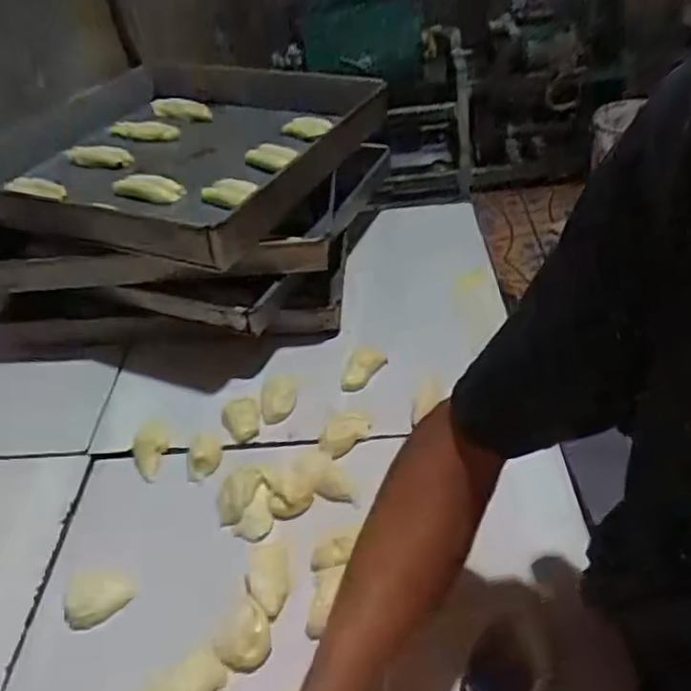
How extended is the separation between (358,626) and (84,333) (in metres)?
0.593

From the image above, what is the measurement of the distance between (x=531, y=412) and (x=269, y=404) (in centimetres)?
38.6

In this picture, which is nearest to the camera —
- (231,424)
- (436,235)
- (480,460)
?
(480,460)

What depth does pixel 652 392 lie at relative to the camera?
0.394 metres

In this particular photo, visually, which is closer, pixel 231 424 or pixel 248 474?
pixel 248 474

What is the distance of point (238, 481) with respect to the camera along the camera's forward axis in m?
0.615

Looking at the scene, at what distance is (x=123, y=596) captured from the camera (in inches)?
22.10

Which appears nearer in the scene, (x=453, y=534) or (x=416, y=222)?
(x=453, y=534)

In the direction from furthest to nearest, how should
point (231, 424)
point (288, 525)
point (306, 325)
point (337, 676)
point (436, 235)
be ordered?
point (436, 235), point (306, 325), point (231, 424), point (288, 525), point (337, 676)

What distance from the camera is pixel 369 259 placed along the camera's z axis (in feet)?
3.386

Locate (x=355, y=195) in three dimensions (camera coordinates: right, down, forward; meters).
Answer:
(0.015, -0.222, 0.930)

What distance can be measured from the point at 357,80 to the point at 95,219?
486mm

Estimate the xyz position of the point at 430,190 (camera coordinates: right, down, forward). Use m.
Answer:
(0.143, -0.260, 1.053)

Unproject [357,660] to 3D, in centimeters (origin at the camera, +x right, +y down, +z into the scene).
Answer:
(0.7, 18.7, 37.3)

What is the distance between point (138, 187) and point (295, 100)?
323 millimetres

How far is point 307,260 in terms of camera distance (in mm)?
750

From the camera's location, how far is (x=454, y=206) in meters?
1.100

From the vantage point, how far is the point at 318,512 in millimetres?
607

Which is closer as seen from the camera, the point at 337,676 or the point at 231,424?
the point at 337,676

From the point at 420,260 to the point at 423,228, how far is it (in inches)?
2.66

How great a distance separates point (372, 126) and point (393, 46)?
7.28 inches

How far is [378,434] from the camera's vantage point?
682 millimetres

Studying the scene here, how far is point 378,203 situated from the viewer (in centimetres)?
98.9
